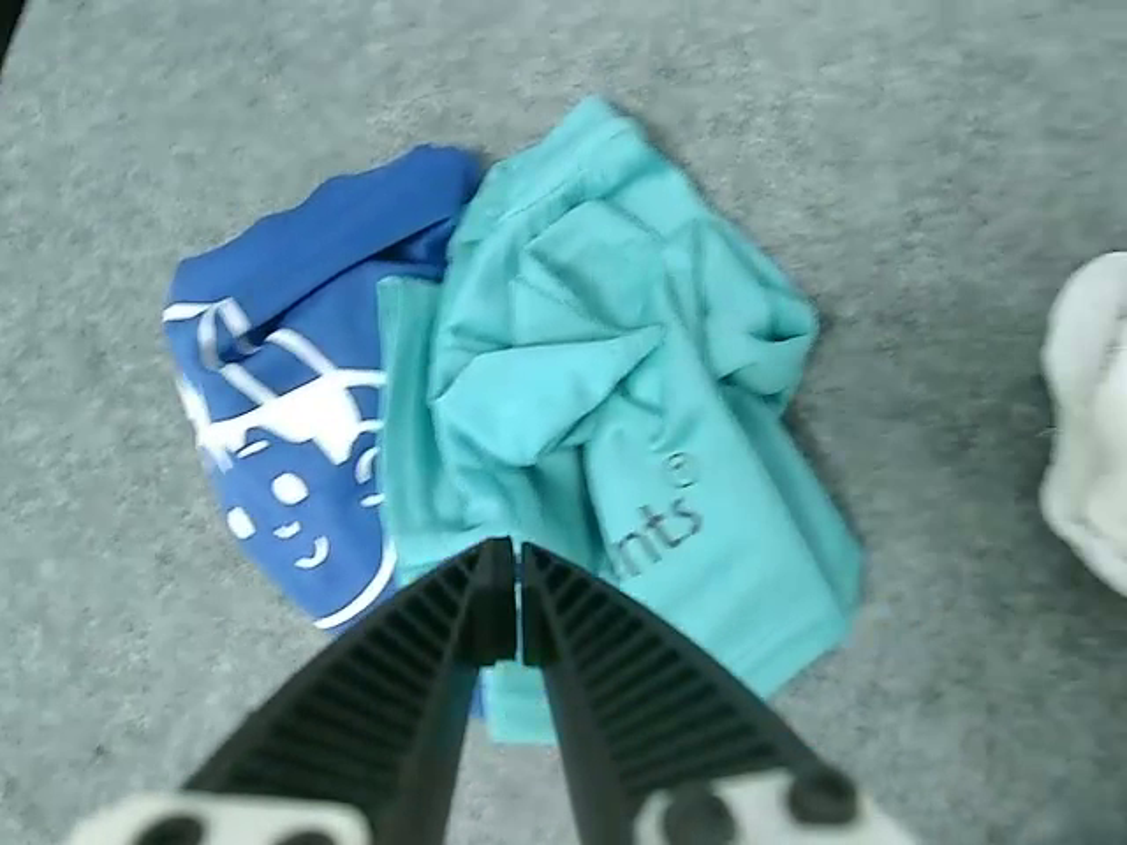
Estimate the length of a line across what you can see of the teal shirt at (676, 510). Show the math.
Physical span ≈ 18.0 cm
Opposite edges: (446, 277), (818, 654)
Apparent span = sqrt((818 - 446)^2 + (654 - 277)^2) = 530 px
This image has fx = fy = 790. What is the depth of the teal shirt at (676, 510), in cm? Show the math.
Depth = focal length * physical span / apparent span = 790 * 18.0 / 530 = 26.8 cm
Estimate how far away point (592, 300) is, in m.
0.28
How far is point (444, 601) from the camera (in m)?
0.11
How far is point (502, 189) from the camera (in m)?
0.30
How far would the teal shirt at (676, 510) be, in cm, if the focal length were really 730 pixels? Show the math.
Depth = focal length * physical span / apparent span = 730 * 18.0 / 530 = 24.8 cm
